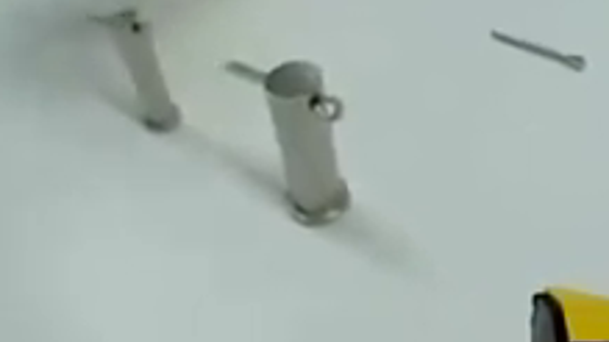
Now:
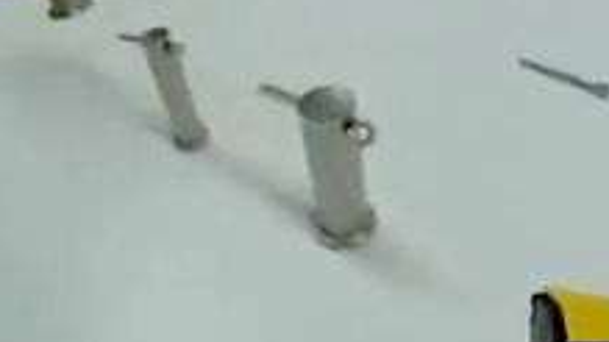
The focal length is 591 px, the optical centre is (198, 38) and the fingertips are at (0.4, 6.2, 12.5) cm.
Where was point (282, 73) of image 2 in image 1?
[249, 50]
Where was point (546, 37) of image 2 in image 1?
[520, 10]
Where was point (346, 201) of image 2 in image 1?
[317, 178]
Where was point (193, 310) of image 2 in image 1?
[170, 291]
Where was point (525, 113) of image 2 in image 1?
[499, 88]
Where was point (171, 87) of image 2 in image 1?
[140, 68]
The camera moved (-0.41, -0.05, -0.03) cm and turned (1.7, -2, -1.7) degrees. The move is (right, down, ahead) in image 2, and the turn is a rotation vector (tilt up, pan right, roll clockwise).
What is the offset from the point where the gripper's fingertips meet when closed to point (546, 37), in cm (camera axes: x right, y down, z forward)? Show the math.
Match in image 1: (520, 10)
Lens distortion: too large to triangulate
Depth by eye ≈ 27.6 cm
Right of the camera ≈ 18.5 cm
Down from the camera ≈ -0.1 cm
From the fingertips = (right, down, depth) - fingertips = (18.5, -0.1, 27.6) - (0.4, 6.2, 12.5) = (18.1, -6.3, 15.1) cm
Between the fingers? no
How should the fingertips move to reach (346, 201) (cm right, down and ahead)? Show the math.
Match in image 1: (317, 178)
Lens distortion: too large to triangulate
Depth by eye ≈ 20.1 cm
Right of the camera ≈ 5.3 cm
Down from the camera ≈ 5.8 cm
From the fingertips = (right, down, depth) - fingertips = (5.3, 5.8, 20.1) - (0.4, 6.2, 12.5) = (4.9, -0.4, 7.6) cm
Between the fingers? no
